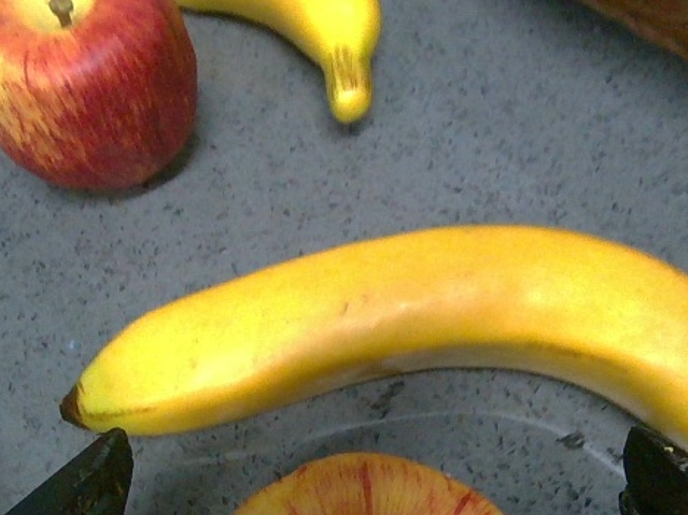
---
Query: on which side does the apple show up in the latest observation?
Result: left
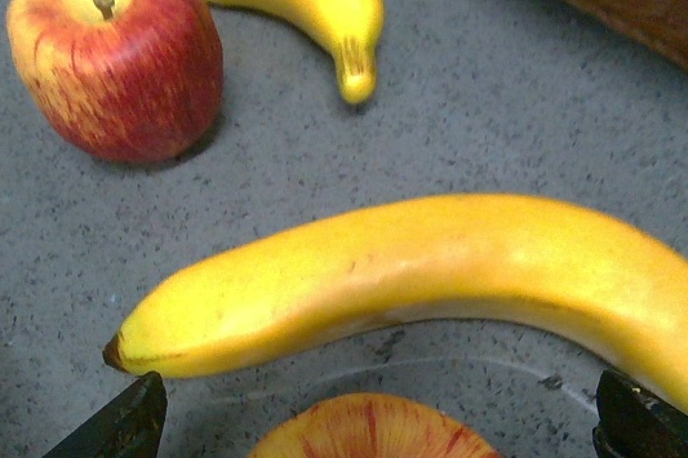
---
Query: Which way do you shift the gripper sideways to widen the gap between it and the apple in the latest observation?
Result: right
